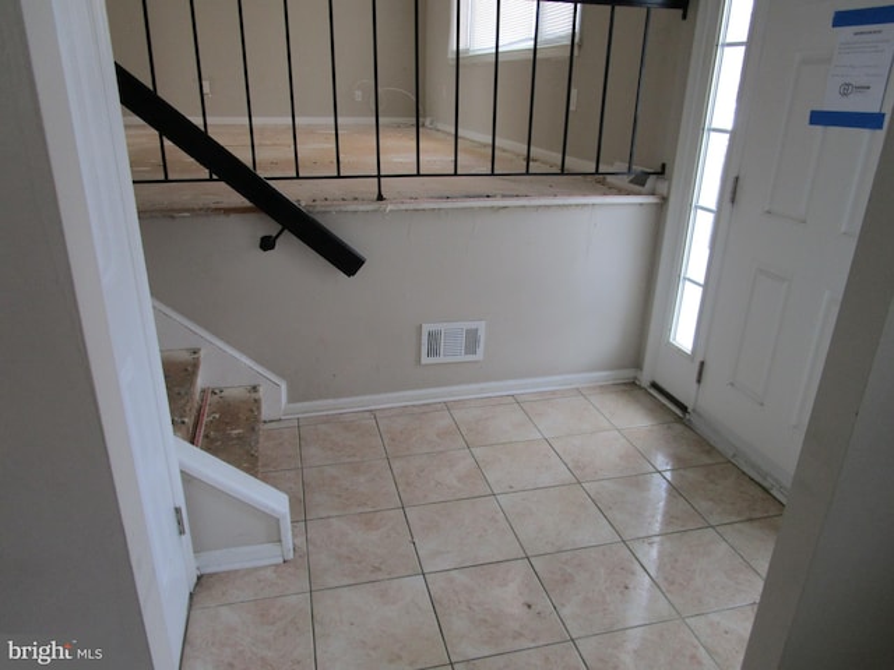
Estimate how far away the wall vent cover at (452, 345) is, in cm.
271.0
